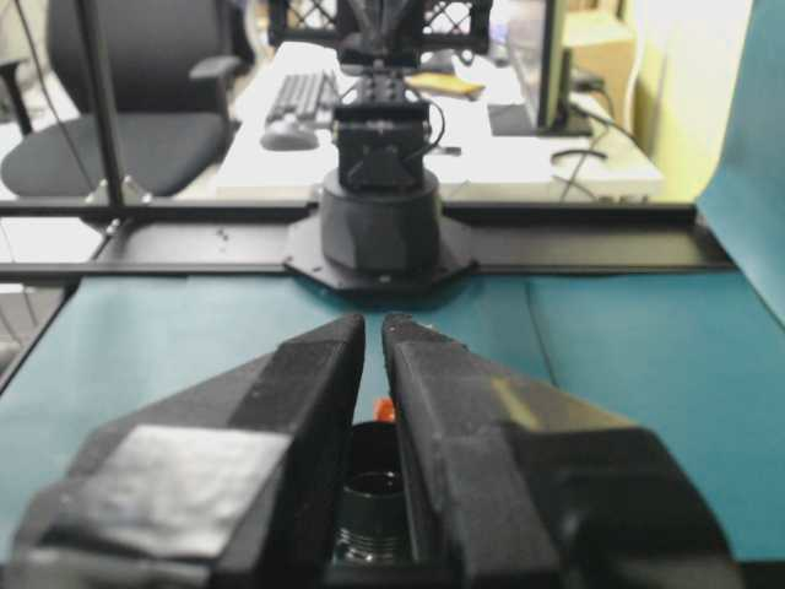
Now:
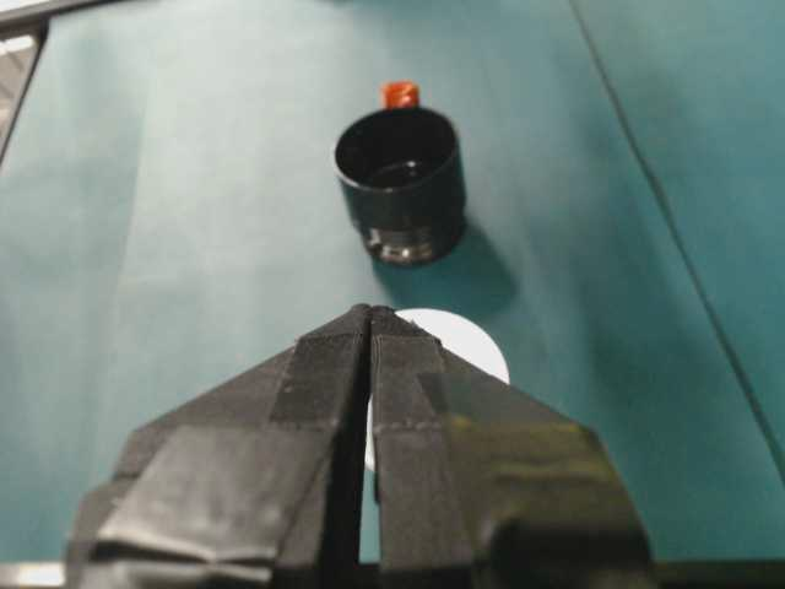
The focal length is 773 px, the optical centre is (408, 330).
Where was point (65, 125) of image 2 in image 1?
[70, 373]
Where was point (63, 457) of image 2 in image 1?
out of view
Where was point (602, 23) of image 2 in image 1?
[571, 381]
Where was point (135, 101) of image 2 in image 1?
[141, 365]
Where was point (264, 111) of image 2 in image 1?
hidden
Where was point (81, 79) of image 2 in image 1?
[97, 335]
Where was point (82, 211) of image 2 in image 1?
[65, 456]
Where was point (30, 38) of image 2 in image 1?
[58, 291]
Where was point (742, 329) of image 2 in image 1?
out of view
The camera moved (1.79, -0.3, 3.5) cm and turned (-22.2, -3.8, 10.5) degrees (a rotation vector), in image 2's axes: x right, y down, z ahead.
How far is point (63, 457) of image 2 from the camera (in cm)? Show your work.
Same point in image 1: out of view, so can't triangulate
Estimated depth ≈ 41.4 cm
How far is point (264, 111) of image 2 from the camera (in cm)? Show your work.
Same point in image 1: hidden, so can't triangulate
Estimated depth ≈ 57.8 cm
